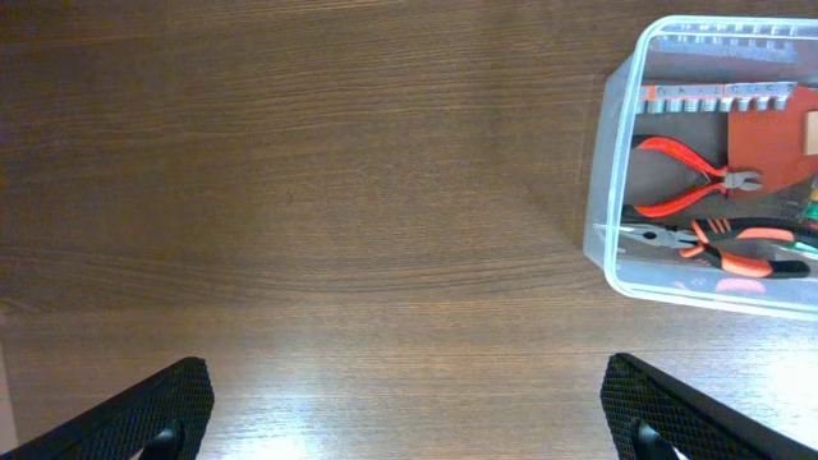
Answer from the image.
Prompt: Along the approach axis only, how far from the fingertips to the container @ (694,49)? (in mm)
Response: 268 mm

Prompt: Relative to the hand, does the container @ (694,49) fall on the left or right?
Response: right

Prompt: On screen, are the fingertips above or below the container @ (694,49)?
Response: below

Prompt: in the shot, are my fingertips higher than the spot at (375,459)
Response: yes

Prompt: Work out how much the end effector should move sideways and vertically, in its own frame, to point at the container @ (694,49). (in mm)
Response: right 214 mm, then up 59 mm

